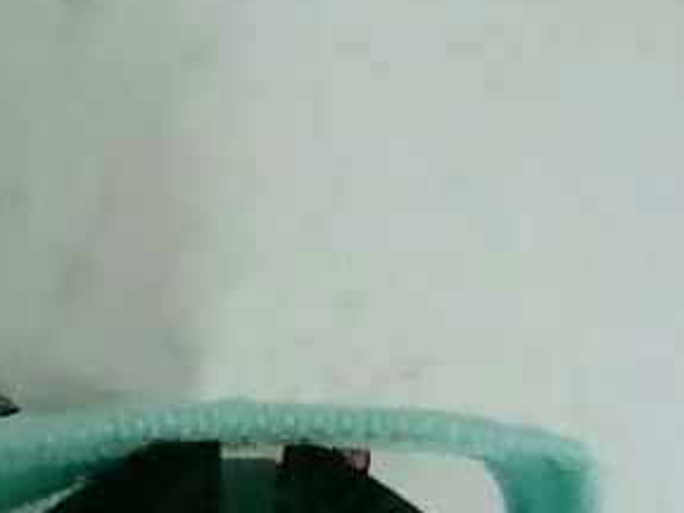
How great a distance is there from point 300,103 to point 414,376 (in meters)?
0.095

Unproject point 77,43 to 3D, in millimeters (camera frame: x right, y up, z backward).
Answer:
(-82, 66, -328)

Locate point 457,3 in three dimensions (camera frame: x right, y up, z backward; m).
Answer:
(0.038, 0.085, -0.364)

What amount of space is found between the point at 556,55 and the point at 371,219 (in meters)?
0.088

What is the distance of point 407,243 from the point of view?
34.7 centimetres

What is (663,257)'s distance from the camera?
371mm

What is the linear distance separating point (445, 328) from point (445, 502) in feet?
0.180

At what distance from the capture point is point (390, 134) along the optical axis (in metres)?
0.352

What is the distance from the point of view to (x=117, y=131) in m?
0.327

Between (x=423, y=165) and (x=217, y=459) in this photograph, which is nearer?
(x=217, y=459)

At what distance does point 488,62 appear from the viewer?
1.196 feet

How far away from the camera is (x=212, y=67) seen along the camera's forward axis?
33.9 centimetres

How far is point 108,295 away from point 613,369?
16.8 centimetres

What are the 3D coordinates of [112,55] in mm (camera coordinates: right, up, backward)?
(-71, 62, -331)

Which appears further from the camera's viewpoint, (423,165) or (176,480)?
(423,165)

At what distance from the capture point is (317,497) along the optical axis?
121 mm

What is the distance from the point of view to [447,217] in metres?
0.353

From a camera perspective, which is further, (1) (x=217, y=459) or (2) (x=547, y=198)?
(2) (x=547, y=198)

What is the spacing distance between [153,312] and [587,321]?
144 millimetres

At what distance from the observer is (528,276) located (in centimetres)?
35.7

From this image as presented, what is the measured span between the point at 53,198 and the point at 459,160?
5.20 inches
